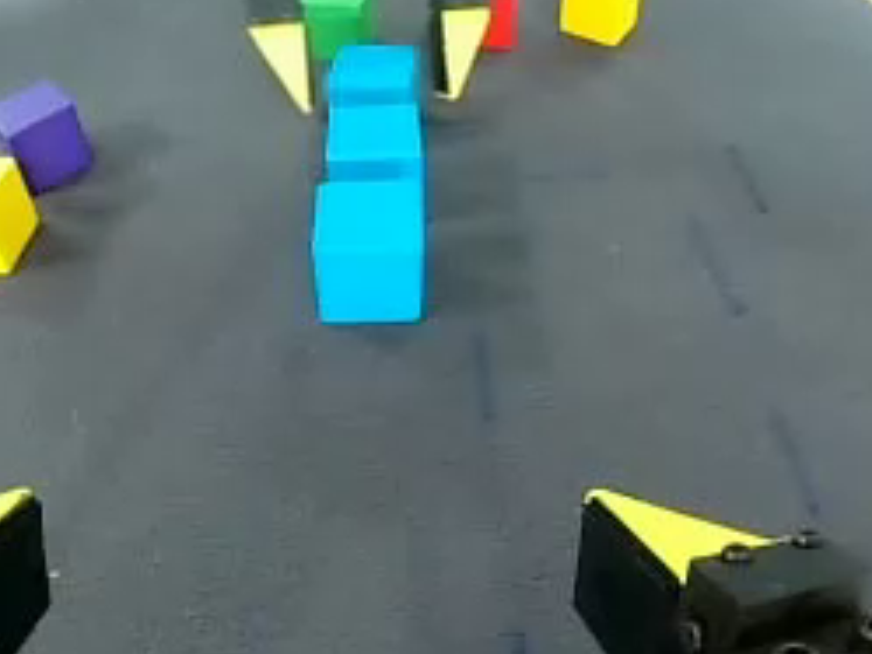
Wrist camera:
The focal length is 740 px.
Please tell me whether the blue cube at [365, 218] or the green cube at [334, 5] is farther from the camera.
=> the green cube
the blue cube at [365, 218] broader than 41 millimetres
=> no
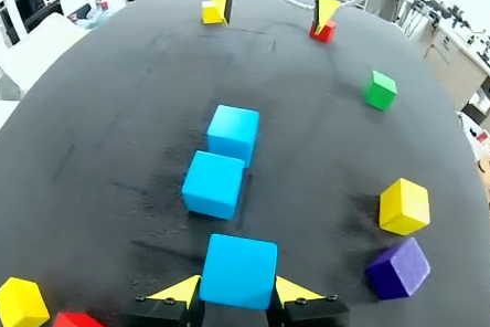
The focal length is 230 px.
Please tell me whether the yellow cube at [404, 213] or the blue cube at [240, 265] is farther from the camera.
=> the yellow cube
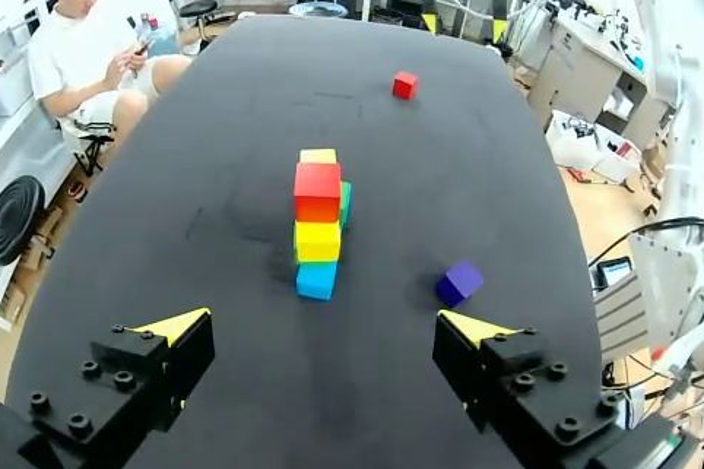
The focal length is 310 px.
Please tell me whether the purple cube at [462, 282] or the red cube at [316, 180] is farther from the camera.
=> the purple cube
